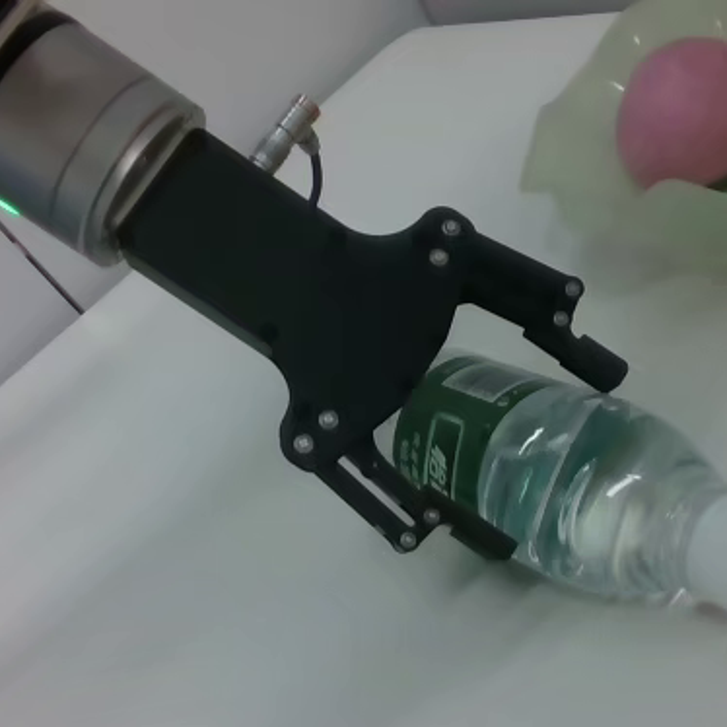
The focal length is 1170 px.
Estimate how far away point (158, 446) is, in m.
0.635
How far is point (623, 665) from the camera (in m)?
0.353
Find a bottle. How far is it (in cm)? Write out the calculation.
Position in the image: (609, 500)
Edges: (559, 581), (648, 414)
Size in pixels = √((648 − 559)² + (581 − 414)²) = 189 px
Actual size ≈ 5.6 cm
Distance from the camera = focal length × actual size / size in pixels = 1170 × 5.6 / 189 = 34.7 cm
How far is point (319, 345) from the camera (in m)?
0.322
